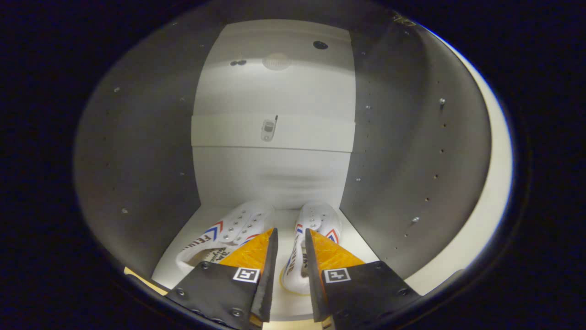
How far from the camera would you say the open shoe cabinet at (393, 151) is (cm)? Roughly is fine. 18
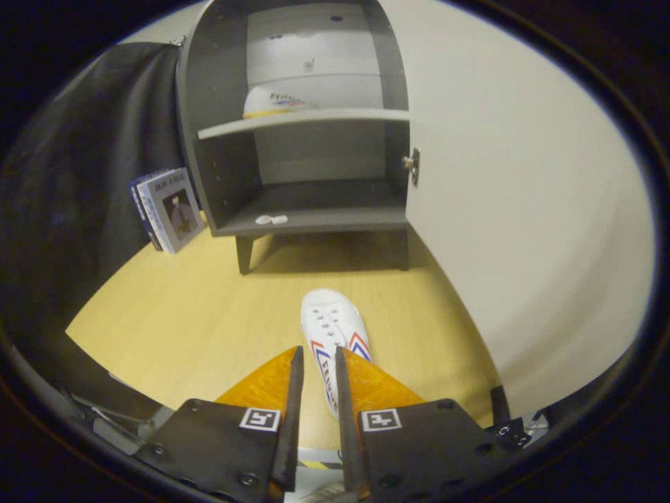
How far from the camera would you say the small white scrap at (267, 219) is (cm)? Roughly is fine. 39
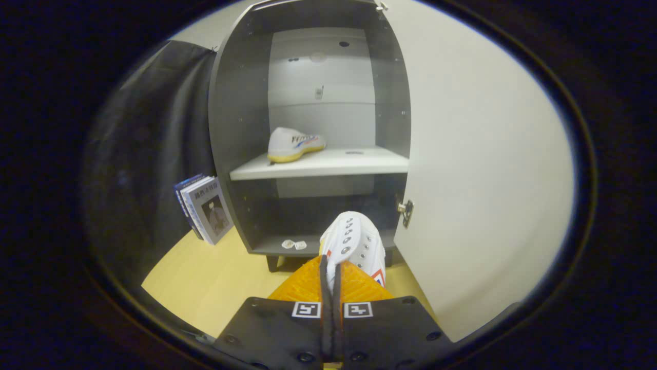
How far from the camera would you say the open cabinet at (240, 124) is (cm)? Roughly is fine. 29
